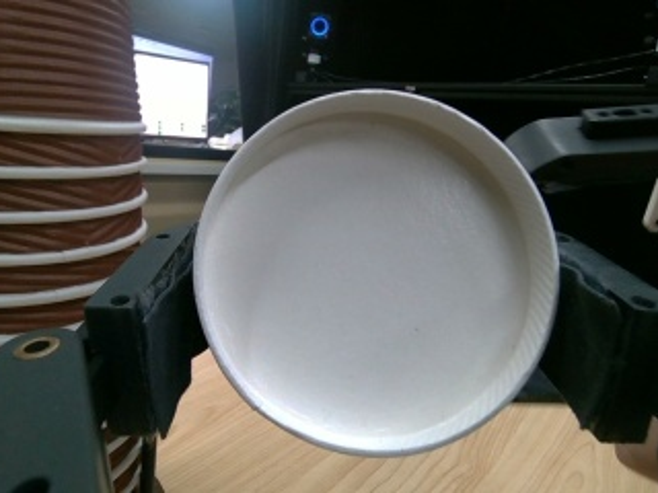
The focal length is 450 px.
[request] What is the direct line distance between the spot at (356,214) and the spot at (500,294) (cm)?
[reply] 3.3 centimetres
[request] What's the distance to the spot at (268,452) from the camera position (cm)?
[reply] 29.9 centimetres
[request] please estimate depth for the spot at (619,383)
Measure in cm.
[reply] 7.4 centimetres
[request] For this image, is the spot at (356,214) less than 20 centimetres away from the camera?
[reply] Yep
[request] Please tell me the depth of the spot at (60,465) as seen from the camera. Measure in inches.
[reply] 1.9 inches
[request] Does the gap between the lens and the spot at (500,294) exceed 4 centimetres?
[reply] Yep
